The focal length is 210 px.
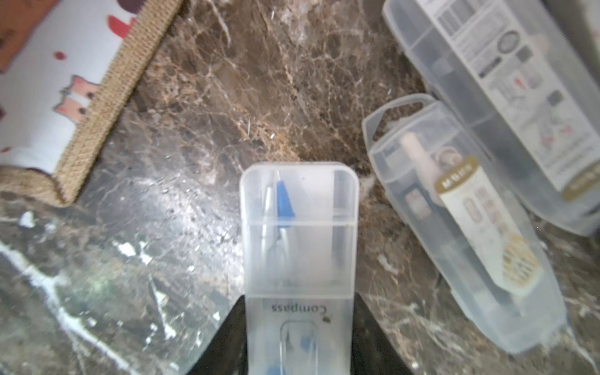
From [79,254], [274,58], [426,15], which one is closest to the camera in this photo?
[426,15]

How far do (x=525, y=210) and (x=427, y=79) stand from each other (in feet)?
0.271

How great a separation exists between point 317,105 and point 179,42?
0.255 ft

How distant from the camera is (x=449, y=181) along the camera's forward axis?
0.097m

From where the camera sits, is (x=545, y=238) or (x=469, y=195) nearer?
(x=469, y=195)

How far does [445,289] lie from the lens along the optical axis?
0.125 m

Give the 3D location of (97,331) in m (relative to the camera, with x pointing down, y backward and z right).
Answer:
(0.090, -0.140, -0.135)

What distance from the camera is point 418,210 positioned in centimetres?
10.4

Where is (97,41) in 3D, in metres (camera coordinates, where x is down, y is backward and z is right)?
(-0.065, -0.100, -0.097)

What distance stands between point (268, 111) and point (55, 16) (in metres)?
0.091

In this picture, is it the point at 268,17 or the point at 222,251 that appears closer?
the point at 268,17

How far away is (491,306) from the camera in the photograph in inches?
4.32

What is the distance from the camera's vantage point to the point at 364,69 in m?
0.108

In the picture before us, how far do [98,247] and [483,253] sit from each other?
216 mm

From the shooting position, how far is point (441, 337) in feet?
0.428

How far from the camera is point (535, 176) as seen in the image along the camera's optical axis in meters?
0.094

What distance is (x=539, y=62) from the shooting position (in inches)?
3.43

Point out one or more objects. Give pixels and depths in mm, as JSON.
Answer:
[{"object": "bag", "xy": [97, 107], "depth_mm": 110}]
